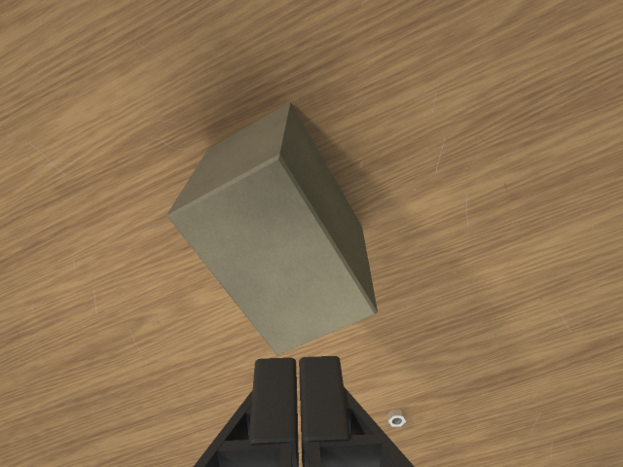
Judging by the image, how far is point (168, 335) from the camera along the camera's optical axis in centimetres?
26.5

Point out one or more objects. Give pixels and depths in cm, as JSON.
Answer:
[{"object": "block", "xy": [277, 233], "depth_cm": 15.3}, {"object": "nut", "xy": [396, 417], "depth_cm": 28.8}]

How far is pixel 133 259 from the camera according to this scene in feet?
0.789

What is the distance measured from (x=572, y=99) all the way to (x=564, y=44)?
0.079 ft

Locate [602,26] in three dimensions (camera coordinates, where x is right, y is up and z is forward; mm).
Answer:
(115, 82, 186)

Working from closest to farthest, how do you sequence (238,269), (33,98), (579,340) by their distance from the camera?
(238,269), (33,98), (579,340)

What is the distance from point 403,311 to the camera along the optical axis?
0.255 meters

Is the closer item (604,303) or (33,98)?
(33,98)

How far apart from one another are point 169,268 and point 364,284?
11.7cm

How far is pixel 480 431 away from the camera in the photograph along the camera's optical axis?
30.1cm

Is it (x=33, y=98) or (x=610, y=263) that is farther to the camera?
(x=610, y=263)

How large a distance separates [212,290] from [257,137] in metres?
0.104

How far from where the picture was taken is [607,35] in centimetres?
18.7

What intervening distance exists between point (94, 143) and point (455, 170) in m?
0.164

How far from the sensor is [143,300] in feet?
0.830

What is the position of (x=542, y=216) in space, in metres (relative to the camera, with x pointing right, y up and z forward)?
(0.112, 0.008, 0.226)

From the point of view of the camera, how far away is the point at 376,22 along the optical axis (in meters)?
0.186

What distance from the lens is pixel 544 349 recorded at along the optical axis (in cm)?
26.7
